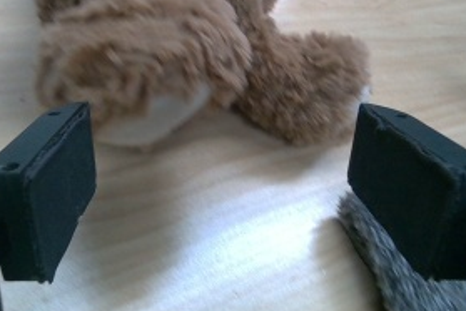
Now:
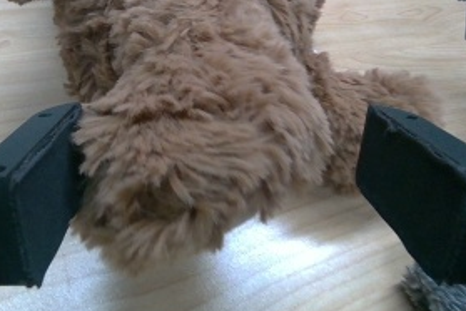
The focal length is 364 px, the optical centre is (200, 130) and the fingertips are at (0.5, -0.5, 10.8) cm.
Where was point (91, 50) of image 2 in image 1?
[62, 5]
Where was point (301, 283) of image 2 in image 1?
[250, 215]
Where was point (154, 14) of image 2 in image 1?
out of view
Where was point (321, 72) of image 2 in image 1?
[265, 32]
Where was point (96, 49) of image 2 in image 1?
[66, 3]
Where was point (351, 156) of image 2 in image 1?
[290, 101]
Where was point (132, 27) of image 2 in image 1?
out of view
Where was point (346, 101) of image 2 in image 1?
[284, 54]
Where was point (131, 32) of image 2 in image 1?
out of view
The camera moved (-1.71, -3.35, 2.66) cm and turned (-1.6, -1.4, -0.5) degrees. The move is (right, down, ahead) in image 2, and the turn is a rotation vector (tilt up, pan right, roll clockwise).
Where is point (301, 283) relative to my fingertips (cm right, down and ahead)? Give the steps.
In image 1: (250, 215)
Lens distortion: small
Corrected for the turn = (250, 215) rotated by (1.6, 1.4, 0.5) degrees = (258, 205)
Parallax in y = 205 - 283 = -78 px
Pixels from centre = 205 - 130 = 75 px
Depth = (focal length * move down - pixels from centre * move ahead) / parallax = (364 * (-3.35) - 75 * 2.66) / (-78) = (-1219.4 - 199.5) / (-78) = -1418.9 / (-78) = 18.2 cm
Right of the camera = (x - centre x) * depth / focal length = (301 - 200) * 18.2 / 364 = 5.0 cm
Down from the camera = (y - centre y) * depth / focal length = (283 - 130) * 18.2 / 364 = 7.6 cm
Offset = (right, down, depth) - fingertips = (5.0, 7.6, 18.2) - (0.5, -0.5, 10.8) = (4.5, 8.1, 7.4) cm
Between the fingers? no
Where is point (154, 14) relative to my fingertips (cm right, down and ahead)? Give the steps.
In image 1: out of view, so can't triangulate
Estimated depth ≈ 10.1 cm
Right of the camera = (x - centre x) * depth / focal length = (154 - 200) * 10.1 / 364 = -1.3 cm
Down from the camera = (y - centre y) * depth / focal length = (14 - 130) * 10.1 / 364 = -3.2 cm
Offset = (right, down, depth) - fingertips = (-1.3, -3.2, 10.1) - (0.5, -0.5, 10.8) = (-1.8, -2.7, -0.7) cm
Between the fingers? no
